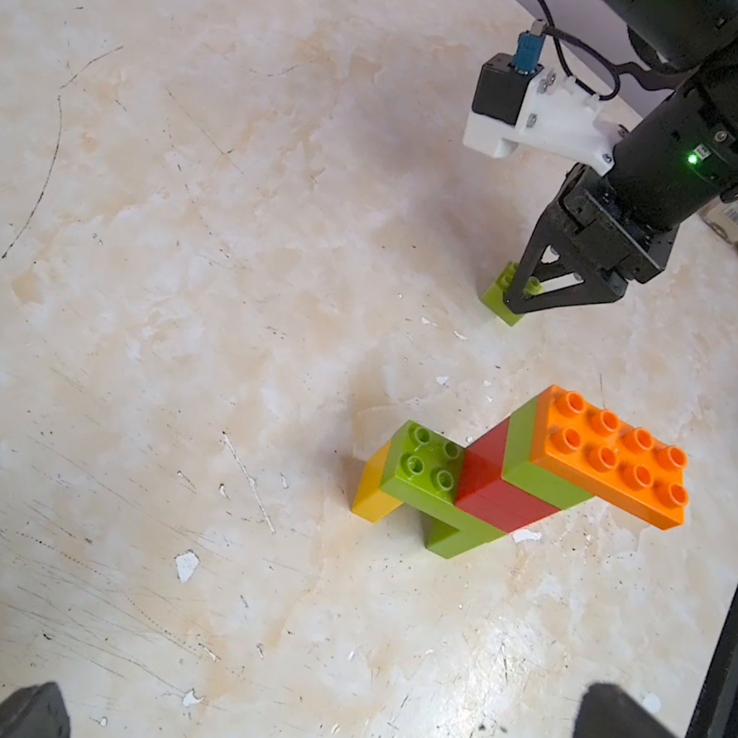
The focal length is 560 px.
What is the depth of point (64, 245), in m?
0.32
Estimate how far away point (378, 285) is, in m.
0.39
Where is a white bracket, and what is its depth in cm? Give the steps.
Location: (555, 123)
Endpoints: (538, 148), (550, 70)
Span in pixels = √((550 - 538)² + (148 - 70)²) = 79 px
Real span ≈ 4.6 cm
Distance = focal length × real span / span in pixels = 560 × 4.6 / 79 = 32.6 cm
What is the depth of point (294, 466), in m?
0.31
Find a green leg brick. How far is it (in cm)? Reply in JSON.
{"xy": [533, 478], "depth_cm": 22.6}
